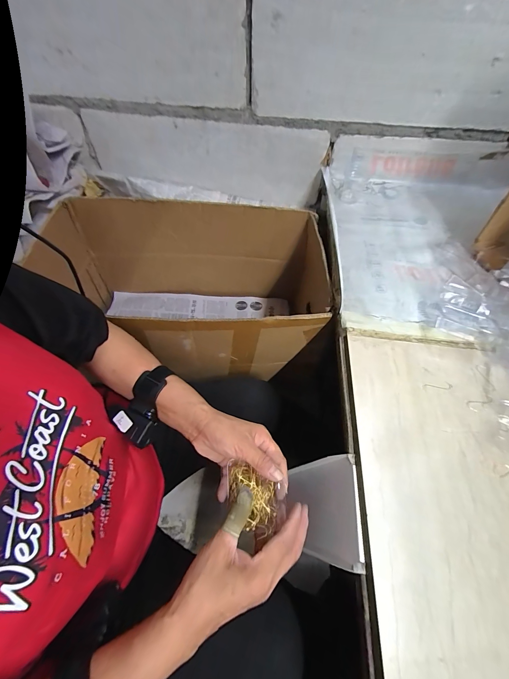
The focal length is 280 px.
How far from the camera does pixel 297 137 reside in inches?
26.63

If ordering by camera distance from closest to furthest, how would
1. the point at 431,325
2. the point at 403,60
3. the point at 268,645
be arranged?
the point at 268,645, the point at 431,325, the point at 403,60

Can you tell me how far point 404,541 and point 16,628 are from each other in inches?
13.66

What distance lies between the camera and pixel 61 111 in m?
0.694

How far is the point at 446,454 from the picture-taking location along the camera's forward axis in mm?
357

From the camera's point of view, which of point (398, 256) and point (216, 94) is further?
point (216, 94)

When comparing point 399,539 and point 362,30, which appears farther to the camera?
point 362,30

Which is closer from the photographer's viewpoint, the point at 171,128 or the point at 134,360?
the point at 134,360

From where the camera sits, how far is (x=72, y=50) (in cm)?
59.8

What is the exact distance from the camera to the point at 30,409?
9.33 inches

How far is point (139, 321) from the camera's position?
1.566 ft

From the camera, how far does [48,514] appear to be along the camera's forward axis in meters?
0.231

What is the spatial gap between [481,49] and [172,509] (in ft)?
4.529

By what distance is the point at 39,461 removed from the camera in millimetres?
239

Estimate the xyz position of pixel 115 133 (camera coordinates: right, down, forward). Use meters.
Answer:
(-0.347, -0.513, 0.708)

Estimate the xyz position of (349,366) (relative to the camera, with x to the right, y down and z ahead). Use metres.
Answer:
(0.146, 0.041, 0.437)

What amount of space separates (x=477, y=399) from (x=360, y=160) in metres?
0.601

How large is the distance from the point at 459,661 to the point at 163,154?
3.256 feet

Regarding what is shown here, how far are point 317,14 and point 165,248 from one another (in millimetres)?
558

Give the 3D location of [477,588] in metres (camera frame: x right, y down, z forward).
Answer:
(0.223, 0.249, 0.284)

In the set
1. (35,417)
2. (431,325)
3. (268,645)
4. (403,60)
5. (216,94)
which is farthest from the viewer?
(216,94)

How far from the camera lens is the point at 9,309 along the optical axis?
0.841 feet

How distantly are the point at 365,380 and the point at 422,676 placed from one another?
0.291 meters
